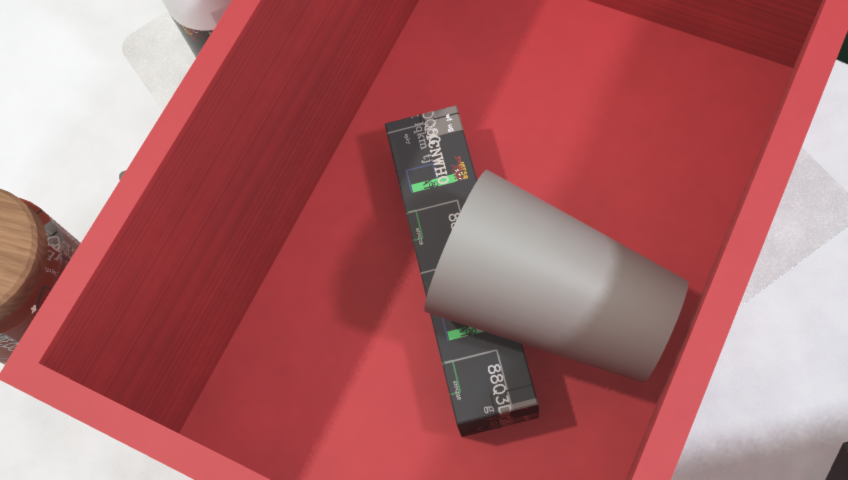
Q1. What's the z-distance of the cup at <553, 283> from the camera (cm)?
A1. The estimated depth of the cup at <553, 283> from the camera is 47 centimetres.

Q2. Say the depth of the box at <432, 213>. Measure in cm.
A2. Relative to the camera, the box at <432, 213> sits at a depth of 56 centimetres.

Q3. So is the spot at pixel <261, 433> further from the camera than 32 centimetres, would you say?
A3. Yep.

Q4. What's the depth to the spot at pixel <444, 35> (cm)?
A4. Judging by eye, the spot at pixel <444, 35> is 65 centimetres from the camera.

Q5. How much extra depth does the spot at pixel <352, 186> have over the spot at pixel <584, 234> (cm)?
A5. From the viewpoint, the spot at pixel <352, 186> is farther than the spot at pixel <584, 234> by approximately 13 centimetres.

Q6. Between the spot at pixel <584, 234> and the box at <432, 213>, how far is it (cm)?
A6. The distance from the box at <432, 213> to the spot at pixel <584, 234> is 11 centimetres.

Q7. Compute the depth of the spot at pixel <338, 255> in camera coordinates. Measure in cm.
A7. In this image, the depth of the spot at pixel <338, 255> is roughly 60 centimetres.

